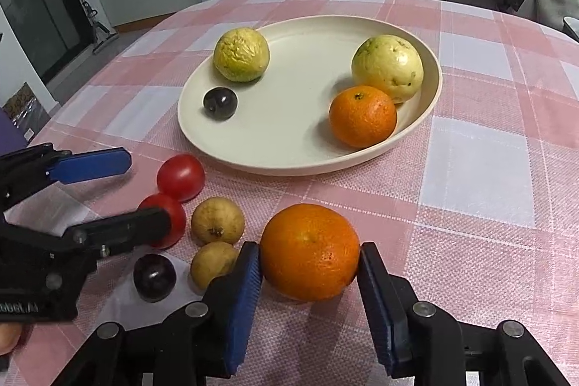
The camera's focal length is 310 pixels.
Of the plate at (279, 131) and the red tomato at (182, 176), the more remote from the camera is the plate.
Side to side, the width of the large orange at (309, 245) is about 38 millimetres.
